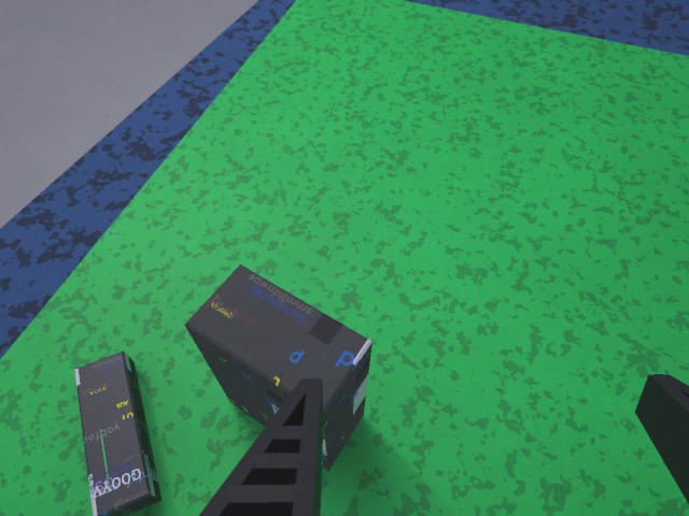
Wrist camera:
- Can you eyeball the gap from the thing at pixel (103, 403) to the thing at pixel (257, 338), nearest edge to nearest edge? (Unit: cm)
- 3 centimetres
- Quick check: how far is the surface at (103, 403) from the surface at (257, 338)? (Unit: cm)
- 9 centimetres
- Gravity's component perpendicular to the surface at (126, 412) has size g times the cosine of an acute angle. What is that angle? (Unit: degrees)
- 1 degree
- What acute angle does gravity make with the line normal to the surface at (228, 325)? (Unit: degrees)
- 0 degrees
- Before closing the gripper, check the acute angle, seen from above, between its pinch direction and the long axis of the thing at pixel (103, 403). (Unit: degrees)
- 67 degrees
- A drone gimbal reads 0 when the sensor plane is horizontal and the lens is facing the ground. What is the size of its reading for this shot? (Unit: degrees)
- 34 degrees
